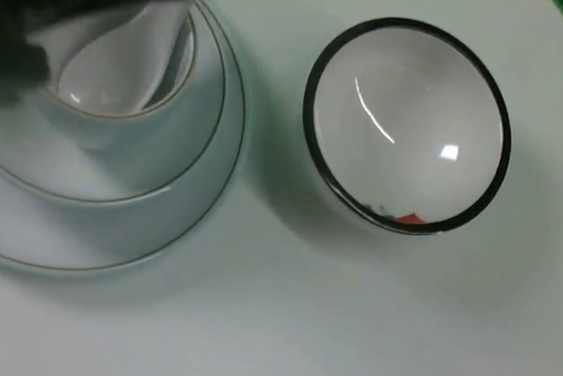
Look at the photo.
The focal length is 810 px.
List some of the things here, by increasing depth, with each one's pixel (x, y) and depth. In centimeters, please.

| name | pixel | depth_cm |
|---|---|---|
| white cup | [90, 131] | 35.2 |
| white bowl with black rim | [407, 131] | 44.1 |

